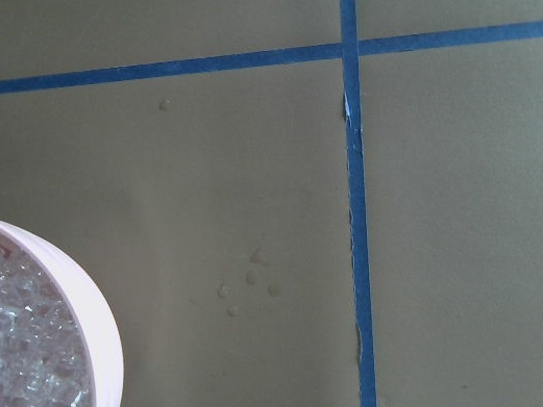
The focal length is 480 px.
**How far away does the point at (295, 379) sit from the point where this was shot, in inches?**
12.5 inches

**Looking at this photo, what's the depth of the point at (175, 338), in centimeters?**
33.2 centimeters

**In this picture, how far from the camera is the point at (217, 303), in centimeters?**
32.8 centimeters

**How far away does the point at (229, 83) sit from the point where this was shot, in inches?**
13.1 inches

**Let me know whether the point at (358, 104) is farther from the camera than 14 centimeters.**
yes

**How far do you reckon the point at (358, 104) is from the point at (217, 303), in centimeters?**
16.4 centimeters

